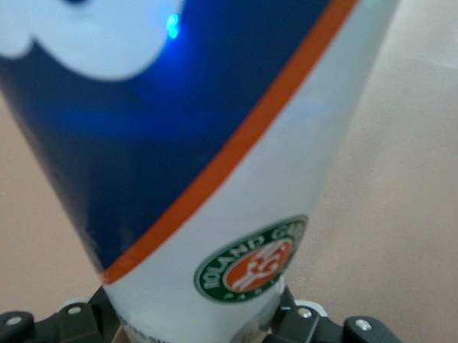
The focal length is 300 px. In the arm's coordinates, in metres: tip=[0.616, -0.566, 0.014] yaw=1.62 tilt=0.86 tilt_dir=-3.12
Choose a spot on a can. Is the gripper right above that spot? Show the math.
Can: at (182, 121)
Going straight down, the gripper lands at: (199, 302)
Error right in the image ~ 0.001 m
Error up in the image ~ -0.016 m, after correcting for the viewing angle (in raw pixels, the point is above the landing spot)
Image right, in the arm's axes = (cos(yaw), sin(yaw)) = (cos(1.62), sin(1.62)) = (-0.049, 0.999)
Image up, in the arm's axes = (-sin(yaw), cos(yaw)) = (-0.999, -0.049)
Move = error right * image right + error up * image up = 0.001 * (-0.049, 0.999) + (-0.016) * (-0.999, -0.049) = (0.016, 0.002) m
New position = tip + move = (0.616, -0.566) + (0.016, 0.002) = (0.632, -0.564) m
Distance to move = sqrt(0.016**2 + 0.002**2) = 0.016 m
Lined up (within 0.02 m)? 0.016 < 0.02, so yes
